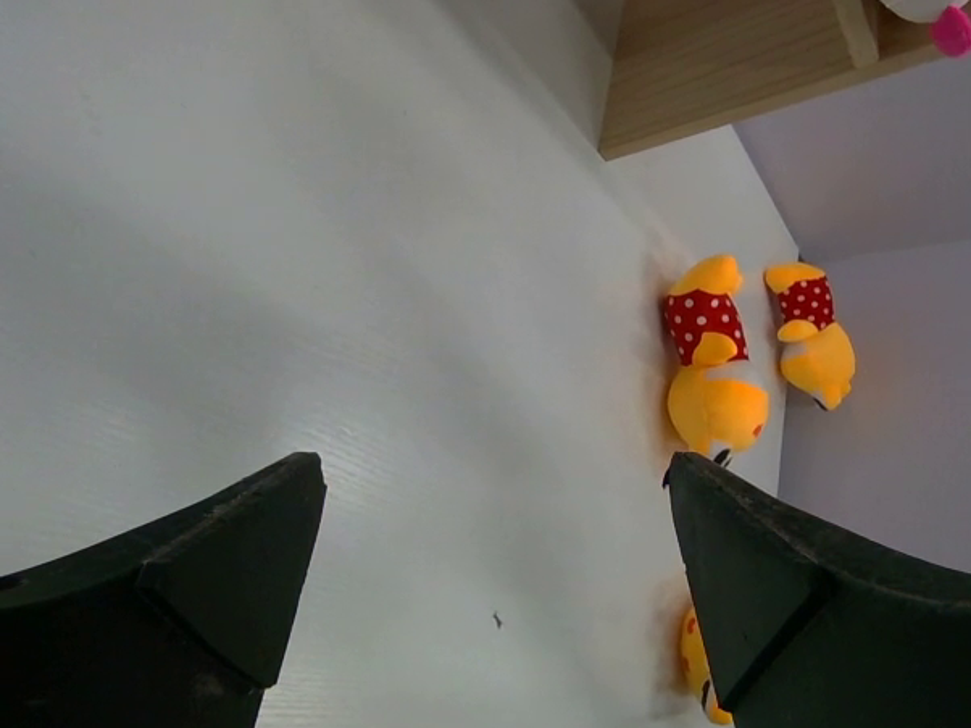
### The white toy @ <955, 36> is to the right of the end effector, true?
Yes

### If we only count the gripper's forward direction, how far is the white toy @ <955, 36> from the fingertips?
29.7 centimeters

